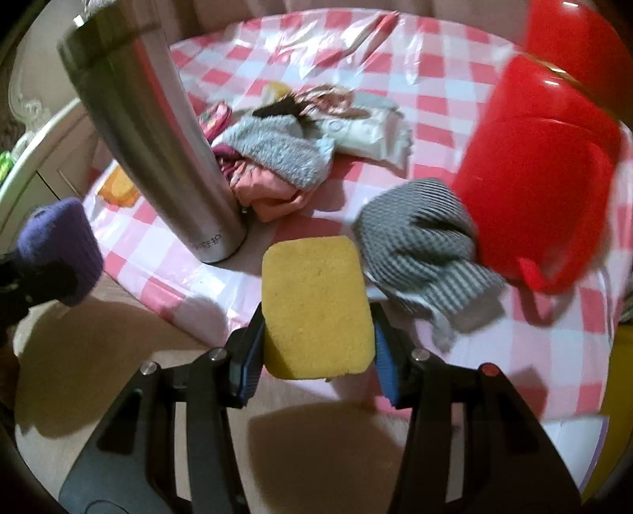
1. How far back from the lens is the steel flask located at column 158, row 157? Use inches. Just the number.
4.4
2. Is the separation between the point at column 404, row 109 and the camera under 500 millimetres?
yes
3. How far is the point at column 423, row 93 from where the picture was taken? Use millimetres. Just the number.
350
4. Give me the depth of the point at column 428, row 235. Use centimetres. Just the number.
12.9
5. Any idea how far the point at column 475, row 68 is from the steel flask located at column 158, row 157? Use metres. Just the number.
0.525
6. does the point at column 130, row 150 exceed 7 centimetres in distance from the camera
yes
